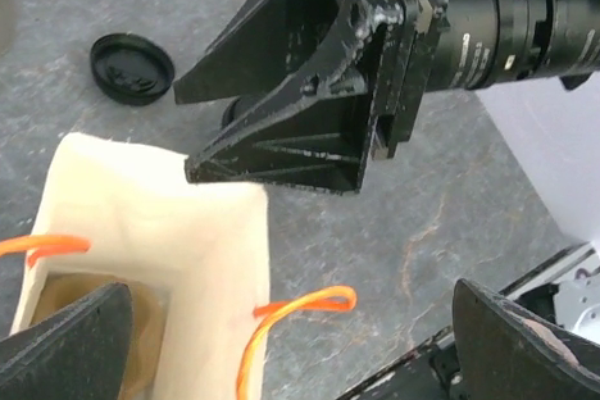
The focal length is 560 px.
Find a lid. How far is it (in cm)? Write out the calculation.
Position in the image: (131, 63)
Opposite edges: (91, 69), (173, 69)
Span in the image = 173 - 91 = 82 px
Real span ≈ 9.1 cm
Depth = focal length * real span / span in the image = 560 * 9.1 / 82 = 62.1 cm
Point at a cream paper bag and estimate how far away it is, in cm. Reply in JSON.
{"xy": [173, 231], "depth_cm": 36.9}
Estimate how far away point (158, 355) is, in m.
0.483
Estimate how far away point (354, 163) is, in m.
0.245
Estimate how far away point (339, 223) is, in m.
0.681
